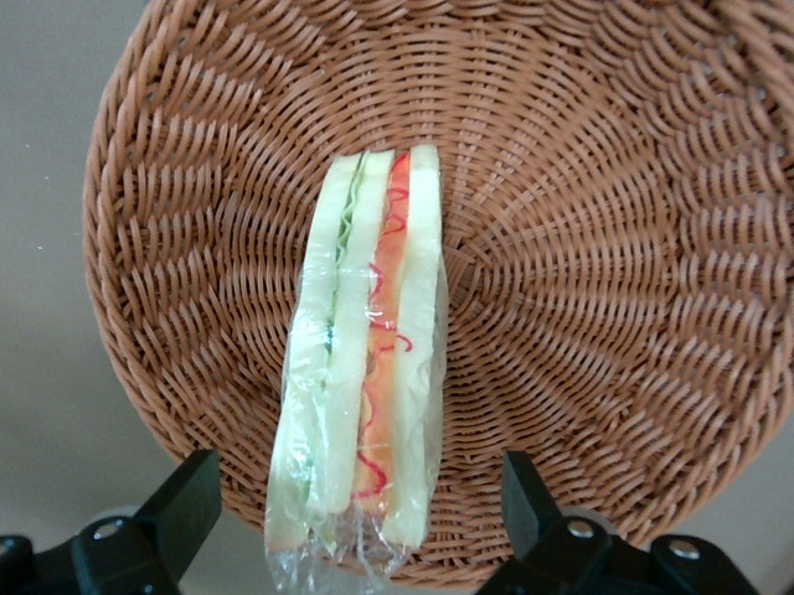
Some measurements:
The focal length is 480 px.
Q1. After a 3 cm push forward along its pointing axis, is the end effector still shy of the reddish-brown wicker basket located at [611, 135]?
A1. yes

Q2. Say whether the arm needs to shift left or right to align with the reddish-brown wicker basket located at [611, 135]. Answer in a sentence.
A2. Relative to the gripper, the reddish-brown wicker basket located at [611, 135] is on the right.

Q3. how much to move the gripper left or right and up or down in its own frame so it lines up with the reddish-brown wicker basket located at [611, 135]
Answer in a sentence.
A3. The sideways and vertical offset from the gripper's axis to the reddish-brown wicker basket located at [611, 135] is 10.3 cm to the right and 11.6 cm up.

